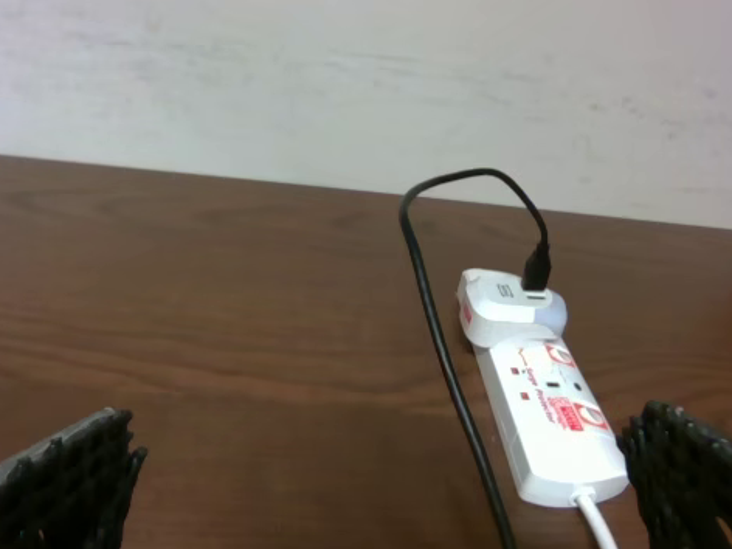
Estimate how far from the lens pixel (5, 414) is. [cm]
28.3 centimetres

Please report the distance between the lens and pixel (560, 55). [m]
0.534 metres

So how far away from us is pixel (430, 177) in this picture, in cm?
60.4 centimetres

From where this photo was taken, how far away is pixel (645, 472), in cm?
9.3 centimetres

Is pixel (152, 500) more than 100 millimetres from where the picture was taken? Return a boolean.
true

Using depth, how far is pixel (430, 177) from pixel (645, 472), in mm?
534 millimetres

